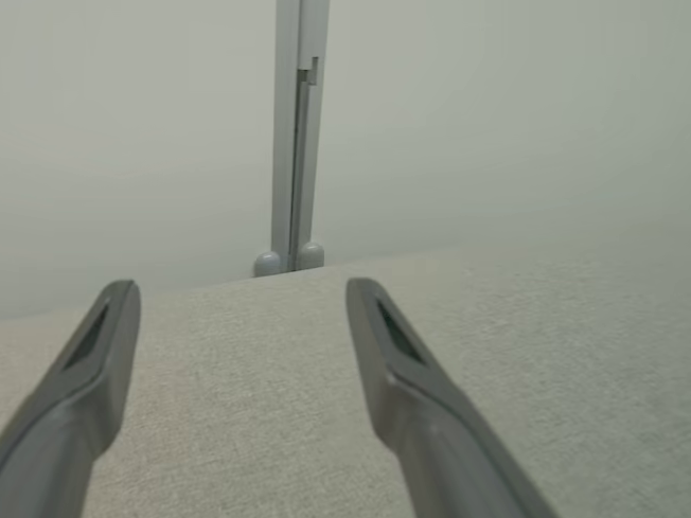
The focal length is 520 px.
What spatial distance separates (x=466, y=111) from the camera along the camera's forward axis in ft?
2.605

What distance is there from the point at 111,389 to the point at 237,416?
21.1 cm

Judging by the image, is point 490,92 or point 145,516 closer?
point 145,516

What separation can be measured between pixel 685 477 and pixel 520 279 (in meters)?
0.203

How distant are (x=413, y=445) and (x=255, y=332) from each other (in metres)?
0.285

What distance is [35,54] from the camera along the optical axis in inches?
19.77

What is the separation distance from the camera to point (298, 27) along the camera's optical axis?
0.631 m

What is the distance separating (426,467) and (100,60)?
59.5 cm

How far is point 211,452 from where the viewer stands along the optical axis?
0.818ft

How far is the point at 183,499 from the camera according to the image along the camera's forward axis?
22.5 cm

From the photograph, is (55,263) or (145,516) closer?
(145,516)

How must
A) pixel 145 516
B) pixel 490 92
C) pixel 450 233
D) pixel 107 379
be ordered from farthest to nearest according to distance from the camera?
pixel 450 233 > pixel 490 92 > pixel 145 516 > pixel 107 379

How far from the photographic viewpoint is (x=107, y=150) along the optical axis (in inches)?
22.82

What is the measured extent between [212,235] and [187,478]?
1.607 feet

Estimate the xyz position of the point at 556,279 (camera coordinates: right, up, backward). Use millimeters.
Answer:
(170, -17, -458)

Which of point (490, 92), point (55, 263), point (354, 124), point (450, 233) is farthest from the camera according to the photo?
point (450, 233)

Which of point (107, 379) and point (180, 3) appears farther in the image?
point (180, 3)

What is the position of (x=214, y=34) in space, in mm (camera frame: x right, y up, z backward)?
(-150, 259, -582)

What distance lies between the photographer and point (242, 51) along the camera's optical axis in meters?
0.605

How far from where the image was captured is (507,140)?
85.1 centimetres

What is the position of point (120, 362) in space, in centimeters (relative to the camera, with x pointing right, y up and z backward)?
(-3.7, -1.7, -8.1)

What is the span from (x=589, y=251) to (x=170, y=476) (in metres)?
0.435

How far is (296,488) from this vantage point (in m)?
0.237
